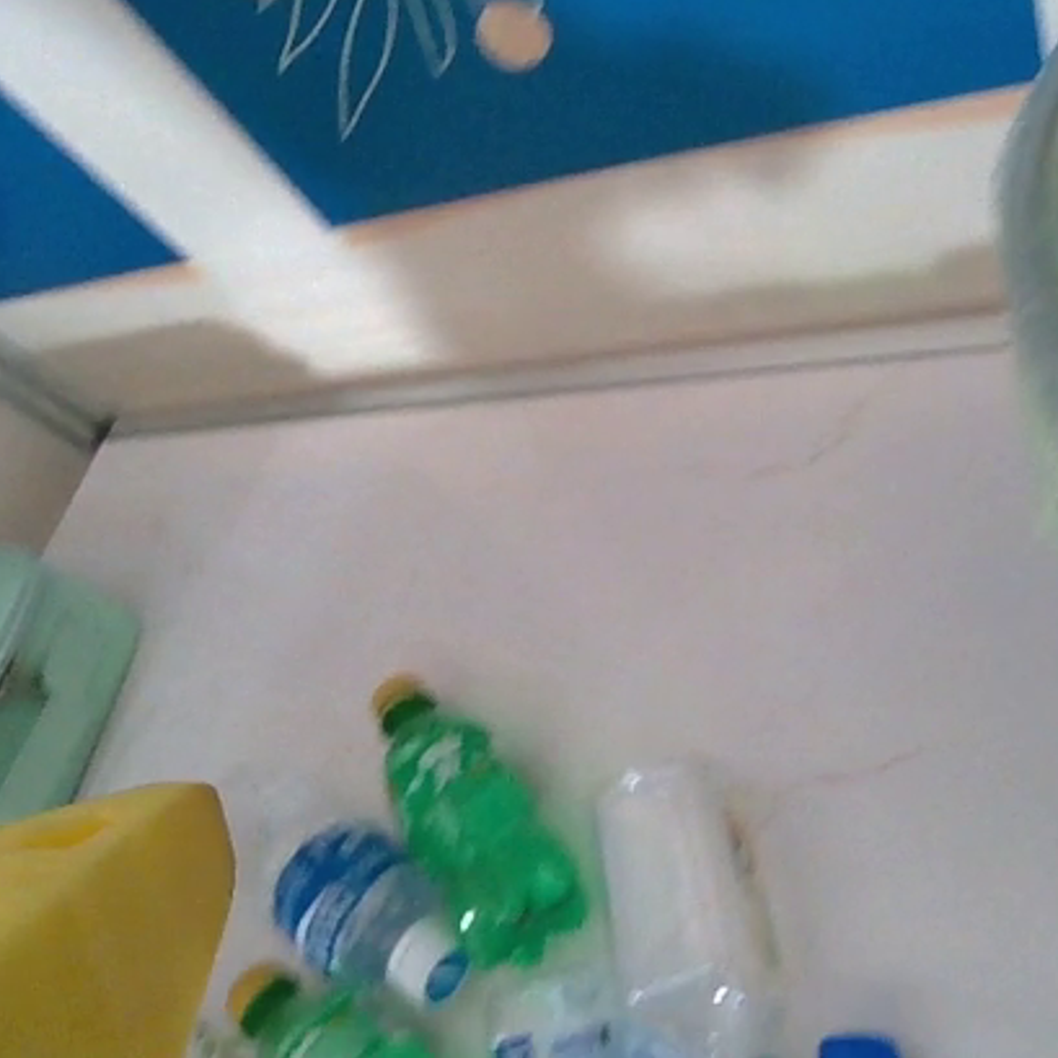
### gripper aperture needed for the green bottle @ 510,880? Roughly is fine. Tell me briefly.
Around 2 inches, I'd say.

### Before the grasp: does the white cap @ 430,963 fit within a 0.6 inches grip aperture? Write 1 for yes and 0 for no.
0

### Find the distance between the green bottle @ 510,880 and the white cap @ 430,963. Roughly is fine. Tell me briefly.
About 2 inches.

